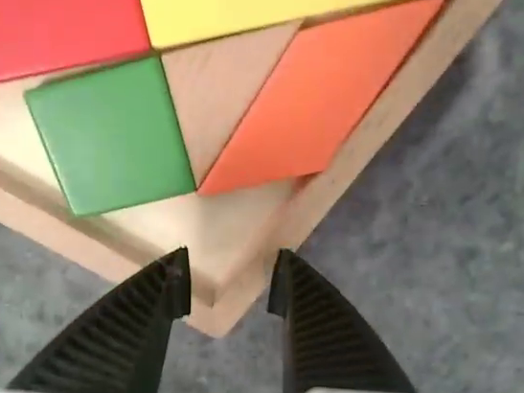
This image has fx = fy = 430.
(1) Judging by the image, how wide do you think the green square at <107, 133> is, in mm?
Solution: 35 mm
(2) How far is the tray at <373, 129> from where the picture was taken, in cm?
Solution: 11.0 cm
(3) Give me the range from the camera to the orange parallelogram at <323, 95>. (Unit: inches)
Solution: 4.2 in
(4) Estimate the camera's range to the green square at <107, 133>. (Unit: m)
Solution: 0.110 m
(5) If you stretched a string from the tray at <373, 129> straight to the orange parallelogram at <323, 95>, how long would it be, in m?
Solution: 0.016 m
